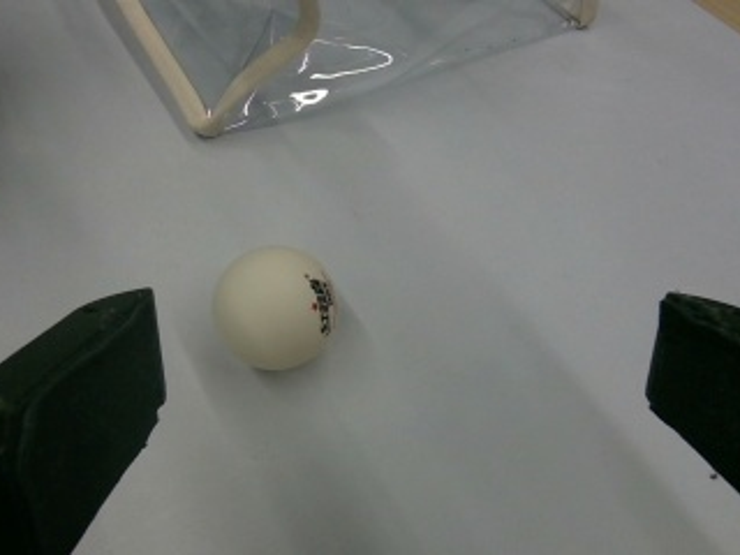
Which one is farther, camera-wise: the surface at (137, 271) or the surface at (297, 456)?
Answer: The surface at (137, 271)
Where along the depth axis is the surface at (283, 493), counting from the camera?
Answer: 15.3 cm
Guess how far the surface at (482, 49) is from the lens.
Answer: 28.3 cm
